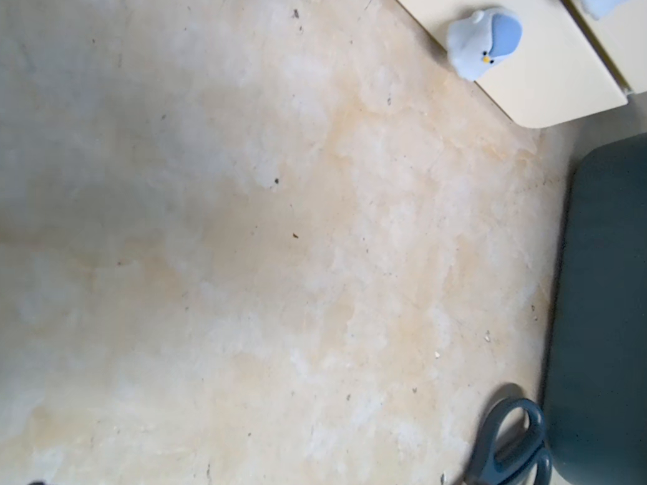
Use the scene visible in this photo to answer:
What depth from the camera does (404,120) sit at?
22.4cm

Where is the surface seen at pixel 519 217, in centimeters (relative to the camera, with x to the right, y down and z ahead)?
(12.0, -1.4, 28.6)

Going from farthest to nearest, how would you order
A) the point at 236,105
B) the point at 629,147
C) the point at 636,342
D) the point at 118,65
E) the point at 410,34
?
the point at 629,147 → the point at 636,342 → the point at 410,34 → the point at 236,105 → the point at 118,65

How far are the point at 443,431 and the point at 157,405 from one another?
0.156m

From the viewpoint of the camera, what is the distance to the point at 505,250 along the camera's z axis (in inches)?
10.79

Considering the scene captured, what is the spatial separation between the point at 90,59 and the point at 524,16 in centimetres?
18.9

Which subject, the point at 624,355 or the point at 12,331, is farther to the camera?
the point at 624,355

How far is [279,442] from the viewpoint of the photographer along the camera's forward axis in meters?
0.165

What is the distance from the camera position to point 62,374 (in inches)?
4.64

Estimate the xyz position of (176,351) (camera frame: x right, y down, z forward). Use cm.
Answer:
(-5.3, 3.7, 14.1)

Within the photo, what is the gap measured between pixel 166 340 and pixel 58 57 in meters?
0.092

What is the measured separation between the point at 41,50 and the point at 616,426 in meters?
0.317

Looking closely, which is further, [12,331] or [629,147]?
[629,147]

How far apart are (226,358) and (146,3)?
12.2cm

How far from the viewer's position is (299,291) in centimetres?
17.6

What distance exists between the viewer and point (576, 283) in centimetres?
28.9

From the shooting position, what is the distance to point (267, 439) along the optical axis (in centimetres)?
16.2

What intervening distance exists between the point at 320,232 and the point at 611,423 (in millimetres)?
200

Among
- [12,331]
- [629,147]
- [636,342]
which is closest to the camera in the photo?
[12,331]

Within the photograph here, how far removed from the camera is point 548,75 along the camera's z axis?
24.1 centimetres

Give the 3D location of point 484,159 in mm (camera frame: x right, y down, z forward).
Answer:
(92, -45, 265)

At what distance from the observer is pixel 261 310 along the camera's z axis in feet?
0.537

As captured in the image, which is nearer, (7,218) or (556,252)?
(7,218)
